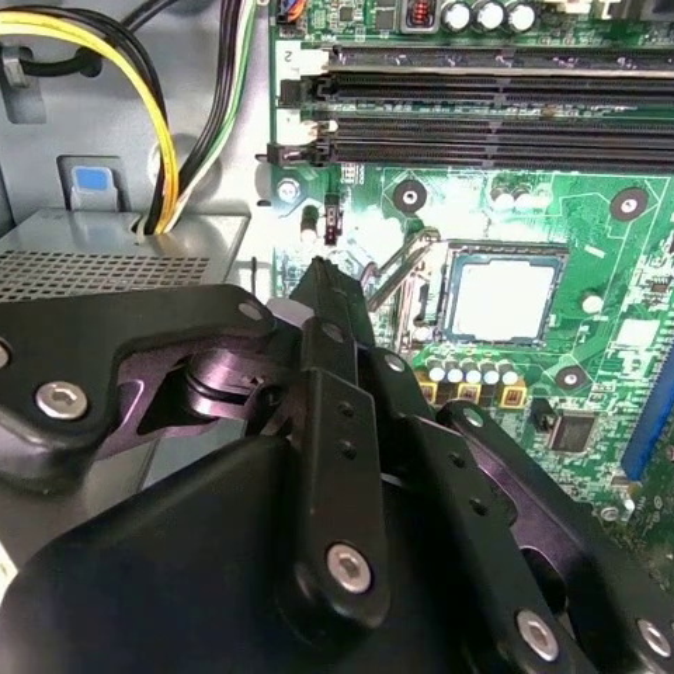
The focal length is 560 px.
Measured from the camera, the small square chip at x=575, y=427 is 24.1 cm away.
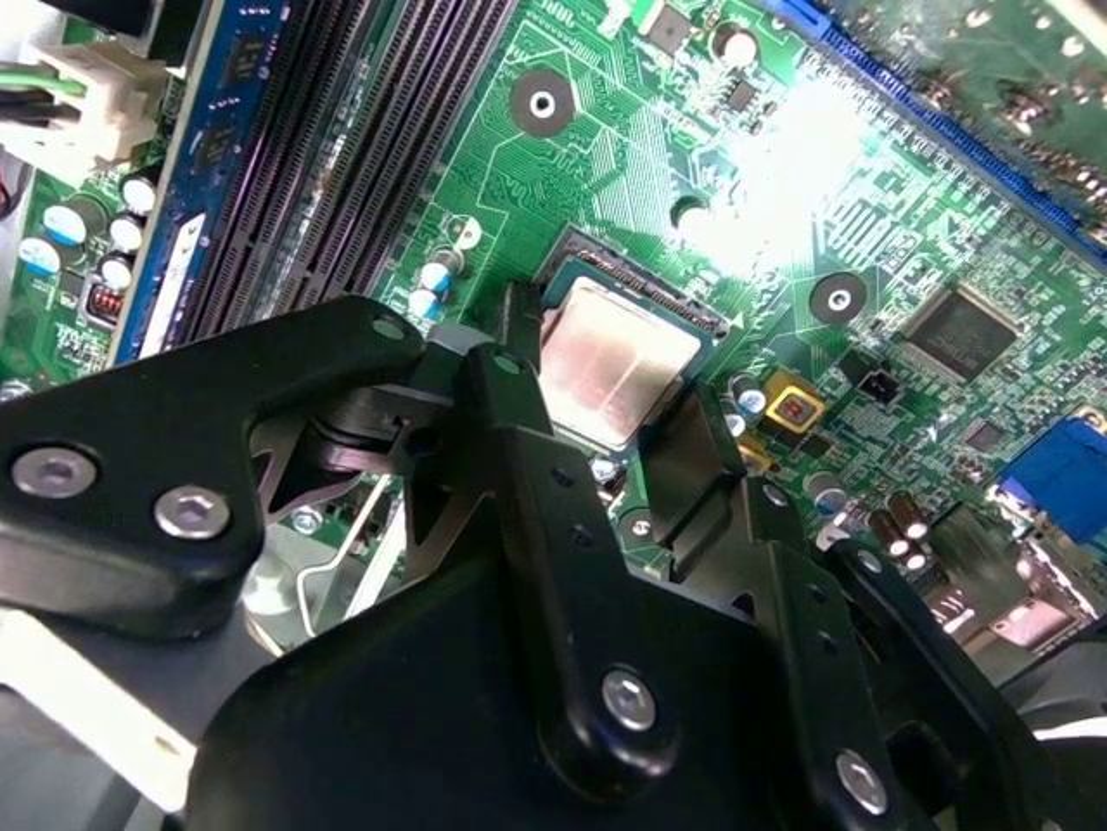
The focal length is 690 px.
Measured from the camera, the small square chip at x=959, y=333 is 15.0 cm away.
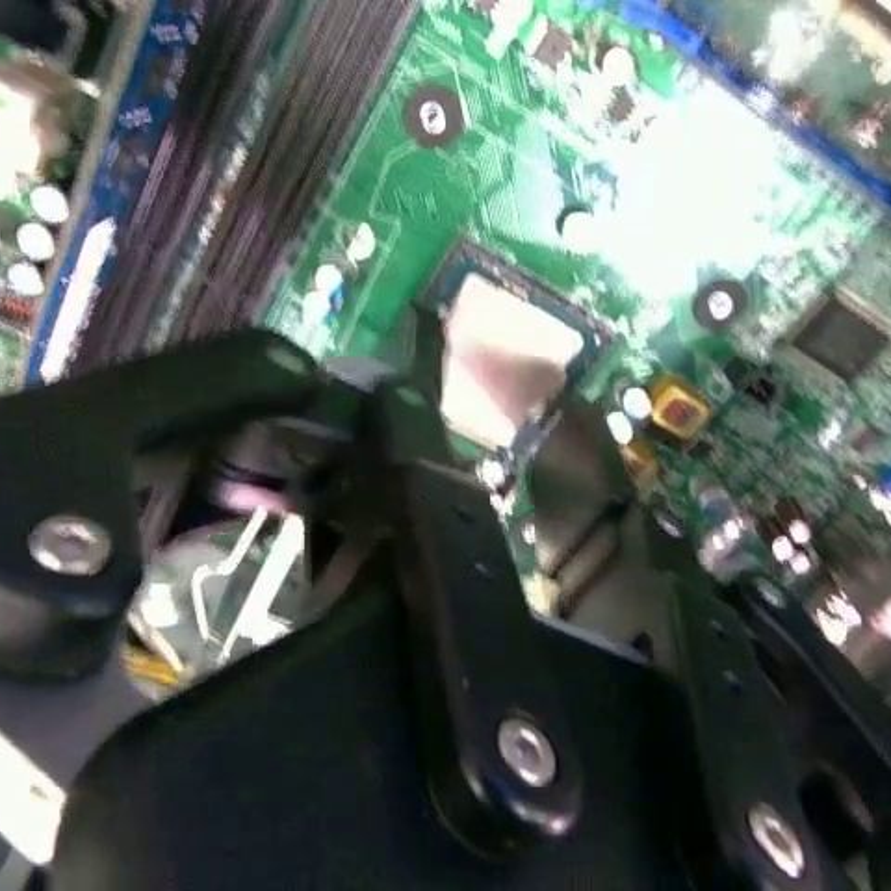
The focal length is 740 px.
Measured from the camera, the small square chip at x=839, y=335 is 16.6 cm away.
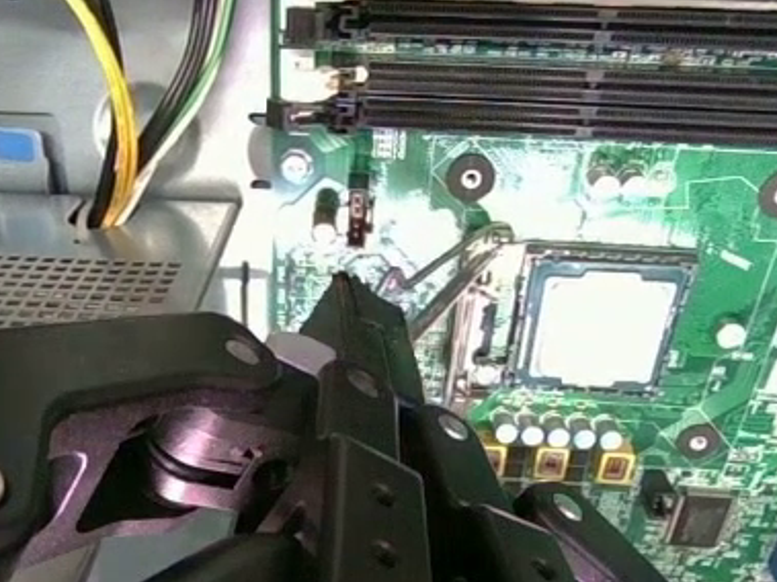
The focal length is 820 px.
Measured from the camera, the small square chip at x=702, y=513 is 24.6 cm away.
